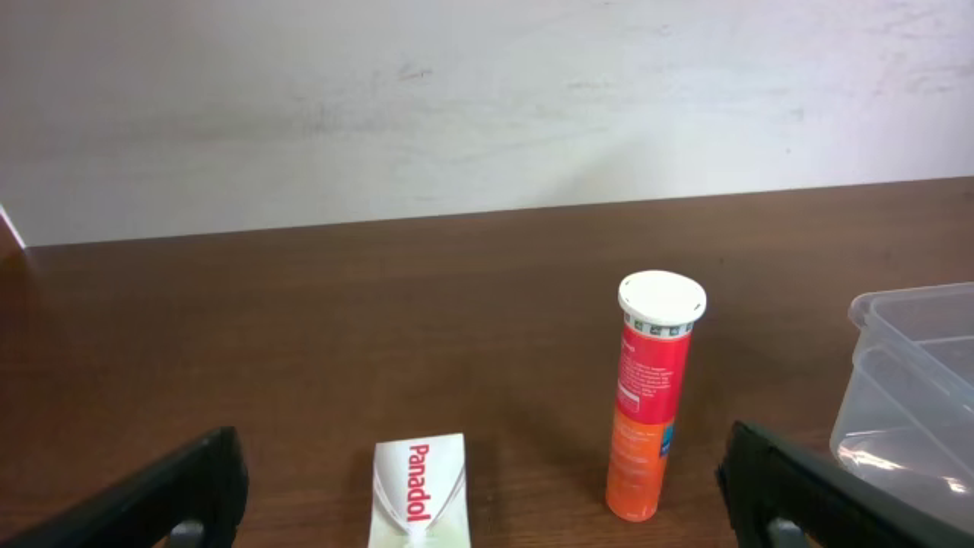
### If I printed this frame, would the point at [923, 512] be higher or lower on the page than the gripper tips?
lower

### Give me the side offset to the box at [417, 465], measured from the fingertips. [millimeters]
left by 37 mm

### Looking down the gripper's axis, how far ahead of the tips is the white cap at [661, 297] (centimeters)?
10.5 cm

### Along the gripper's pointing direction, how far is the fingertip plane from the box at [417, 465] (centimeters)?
12.0 cm

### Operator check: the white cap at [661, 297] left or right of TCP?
right

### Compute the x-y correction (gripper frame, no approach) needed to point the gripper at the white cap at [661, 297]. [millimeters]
right by 71 mm, down by 24 mm

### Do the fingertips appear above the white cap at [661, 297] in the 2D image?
no

